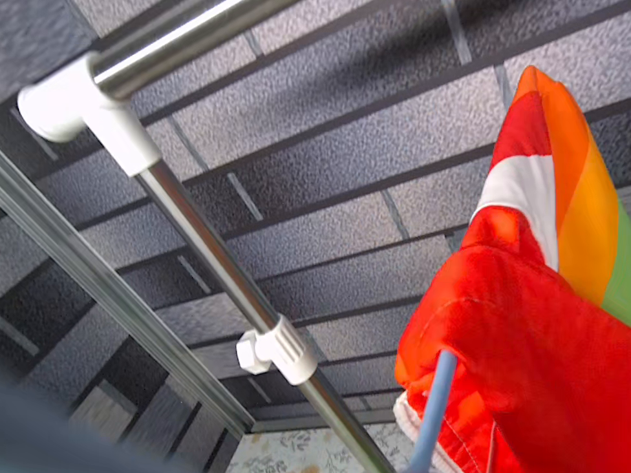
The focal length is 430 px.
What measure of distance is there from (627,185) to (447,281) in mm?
425

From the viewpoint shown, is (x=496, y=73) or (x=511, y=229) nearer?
(x=511, y=229)

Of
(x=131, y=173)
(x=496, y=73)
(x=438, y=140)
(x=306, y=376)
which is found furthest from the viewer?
(x=438, y=140)

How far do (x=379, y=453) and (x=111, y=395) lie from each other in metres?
0.537

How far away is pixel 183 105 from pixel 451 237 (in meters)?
0.358

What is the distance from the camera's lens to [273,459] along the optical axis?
2.669 feet

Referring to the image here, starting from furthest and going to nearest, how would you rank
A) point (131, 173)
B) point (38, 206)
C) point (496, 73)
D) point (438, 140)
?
1. point (38, 206)
2. point (438, 140)
3. point (496, 73)
4. point (131, 173)

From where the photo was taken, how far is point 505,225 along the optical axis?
139 mm

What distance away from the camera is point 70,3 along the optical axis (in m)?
0.541

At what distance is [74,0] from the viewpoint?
0.537m

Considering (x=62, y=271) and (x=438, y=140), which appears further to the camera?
(x=62, y=271)

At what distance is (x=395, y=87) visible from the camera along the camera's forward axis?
46.0 cm

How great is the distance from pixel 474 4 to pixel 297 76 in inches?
7.81

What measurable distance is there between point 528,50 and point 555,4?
0.135 ft

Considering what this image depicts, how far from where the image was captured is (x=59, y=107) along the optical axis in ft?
0.893

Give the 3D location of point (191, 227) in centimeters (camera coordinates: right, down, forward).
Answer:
(-7.6, -0.4, 30.6)

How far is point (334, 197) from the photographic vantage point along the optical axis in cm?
56.6

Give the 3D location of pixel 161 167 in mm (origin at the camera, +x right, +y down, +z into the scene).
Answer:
(-89, -39, 293)

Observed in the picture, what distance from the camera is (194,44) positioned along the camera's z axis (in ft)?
0.784

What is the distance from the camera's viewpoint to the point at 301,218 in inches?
23.81

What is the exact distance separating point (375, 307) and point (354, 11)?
0.379 meters

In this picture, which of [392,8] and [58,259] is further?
[58,259]

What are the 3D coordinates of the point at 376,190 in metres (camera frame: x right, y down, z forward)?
(0.081, -0.053, 0.538)
